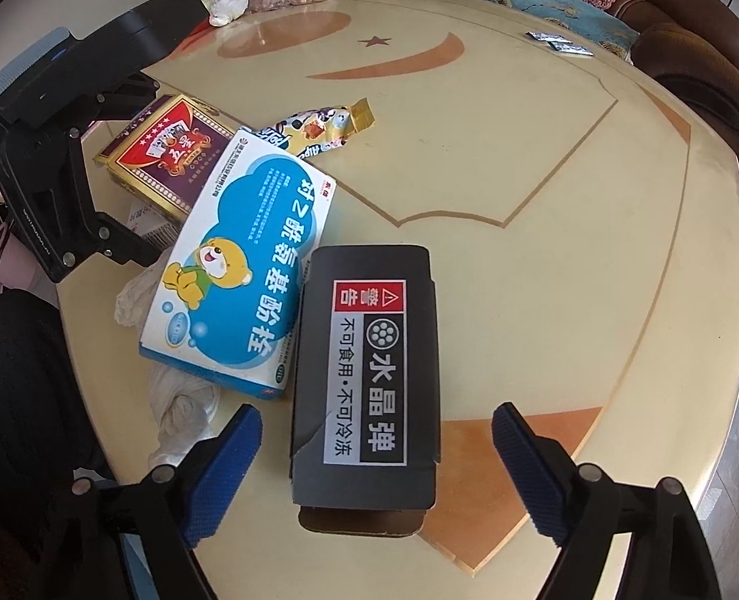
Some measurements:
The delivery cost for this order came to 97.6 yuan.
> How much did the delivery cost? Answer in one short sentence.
The delivery cost 97.6 yuan.
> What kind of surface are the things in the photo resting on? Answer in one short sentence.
They are resting on a cream-coloured table with brown and orange patterns.
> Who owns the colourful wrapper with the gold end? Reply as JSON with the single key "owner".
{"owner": "can't tell from the photo"}
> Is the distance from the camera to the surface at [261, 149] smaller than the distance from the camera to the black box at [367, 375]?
No
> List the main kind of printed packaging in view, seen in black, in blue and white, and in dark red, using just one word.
Boxes
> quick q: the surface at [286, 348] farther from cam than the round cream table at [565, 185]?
No
